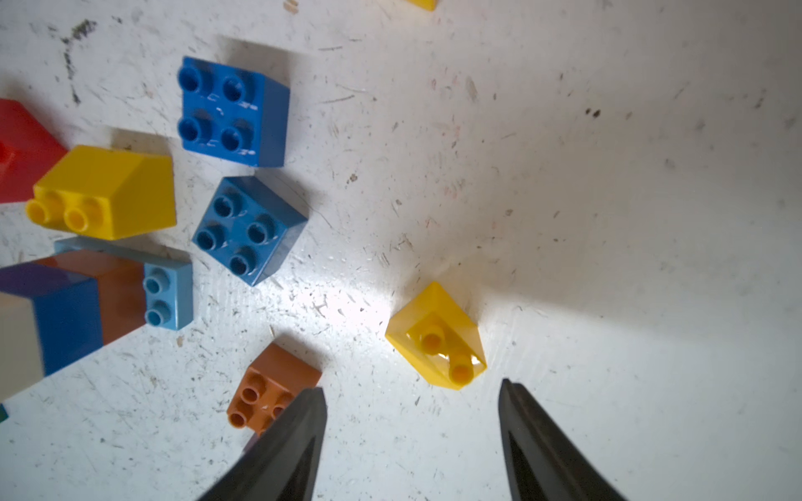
Q1. Along the gripper's own up/down axis, how far is the small yellow sloped plastic brick at <104, 195> from the gripper's pointing line, in millimeters?
A1. 55 mm up.

Q2. How far the fingers are from the blue square brick at <232, 126>, in millimeters?
A2. 112 mm.

Q3. Measure the sideways offset of the small yellow sloped plastic brick at <104, 195> from the jaws. Give it in millimeters.
A3. 118 mm left.

